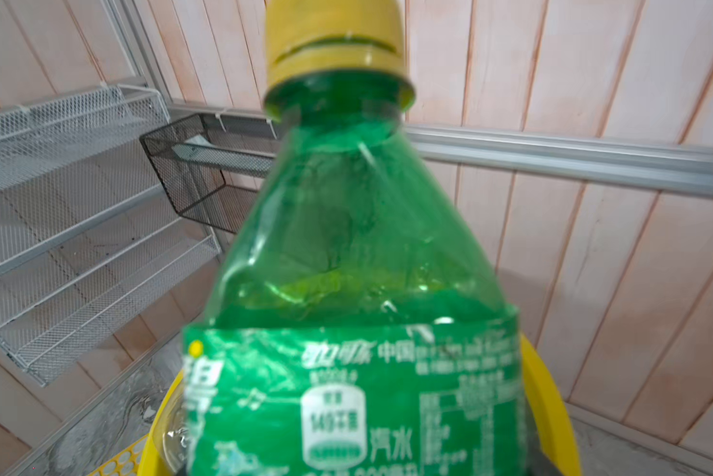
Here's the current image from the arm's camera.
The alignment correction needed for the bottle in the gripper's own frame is 1 mm to the left and 43 mm up.
